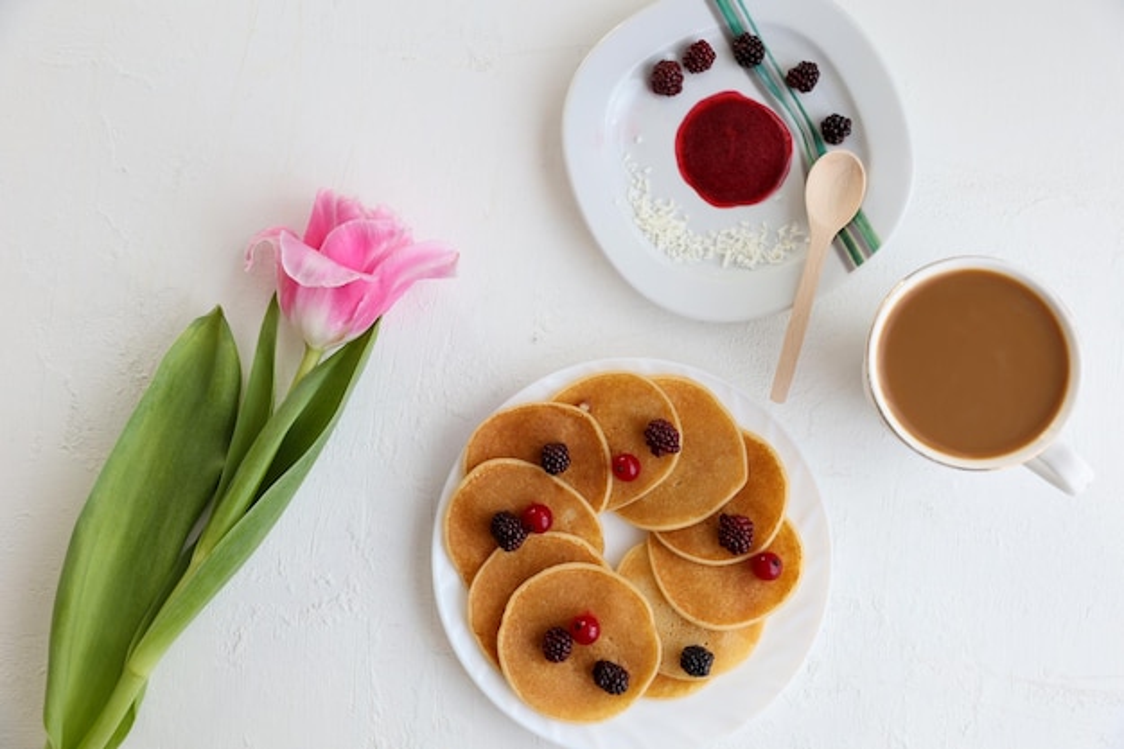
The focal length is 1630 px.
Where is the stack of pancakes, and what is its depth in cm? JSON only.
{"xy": [649, 573], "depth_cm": 79.8}
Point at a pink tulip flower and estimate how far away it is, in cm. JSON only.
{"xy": [347, 268], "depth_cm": 76.6}
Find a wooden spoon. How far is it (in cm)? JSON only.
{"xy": [823, 227], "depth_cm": 78.9}
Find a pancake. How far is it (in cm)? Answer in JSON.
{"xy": [577, 669], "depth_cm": 78.7}
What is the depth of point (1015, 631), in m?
0.814
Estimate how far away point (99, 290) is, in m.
0.825
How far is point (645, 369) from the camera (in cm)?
80.2
